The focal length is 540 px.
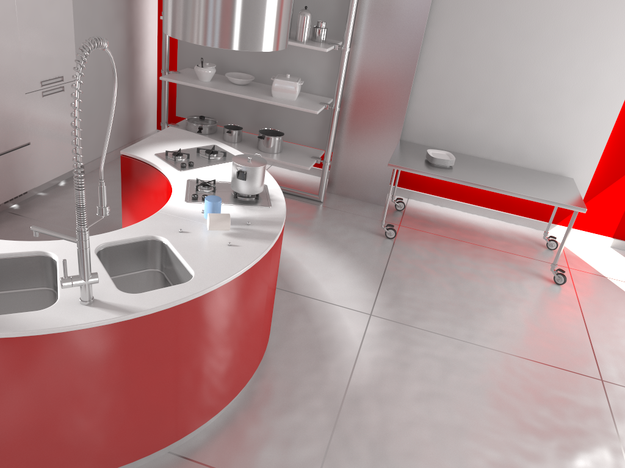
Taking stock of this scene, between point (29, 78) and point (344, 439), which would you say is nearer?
point (344, 439)

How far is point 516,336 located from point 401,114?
7.28 feet

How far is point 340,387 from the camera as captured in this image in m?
3.02

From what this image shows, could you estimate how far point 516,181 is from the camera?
4.43 meters

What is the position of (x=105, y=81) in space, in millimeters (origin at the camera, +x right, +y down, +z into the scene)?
(-1891, -1390, 4940)

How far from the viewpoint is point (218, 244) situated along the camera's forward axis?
2.47m

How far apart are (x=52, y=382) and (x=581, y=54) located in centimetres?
440

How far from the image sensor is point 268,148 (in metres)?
4.94

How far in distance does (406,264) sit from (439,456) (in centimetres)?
188

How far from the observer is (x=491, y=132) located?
480 cm

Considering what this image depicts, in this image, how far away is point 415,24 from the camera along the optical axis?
453 centimetres

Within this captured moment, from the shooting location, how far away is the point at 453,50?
4.60m

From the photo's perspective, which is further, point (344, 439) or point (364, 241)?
point (364, 241)

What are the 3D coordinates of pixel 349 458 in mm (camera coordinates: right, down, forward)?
(178, 1084, 2608)

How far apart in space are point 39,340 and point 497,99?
4.09 metres

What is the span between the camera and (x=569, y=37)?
4.33 m

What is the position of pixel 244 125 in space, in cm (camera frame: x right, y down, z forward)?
(-68, -109, 542)

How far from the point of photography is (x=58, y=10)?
13.7 feet

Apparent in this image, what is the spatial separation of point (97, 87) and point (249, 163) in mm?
2727

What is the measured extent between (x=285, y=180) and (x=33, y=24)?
2.57 m

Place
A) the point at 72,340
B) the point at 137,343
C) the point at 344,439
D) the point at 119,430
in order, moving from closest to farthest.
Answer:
the point at 72,340, the point at 137,343, the point at 119,430, the point at 344,439

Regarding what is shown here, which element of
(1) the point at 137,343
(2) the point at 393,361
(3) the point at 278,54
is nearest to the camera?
(1) the point at 137,343

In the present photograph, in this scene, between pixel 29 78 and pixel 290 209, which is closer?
pixel 29 78
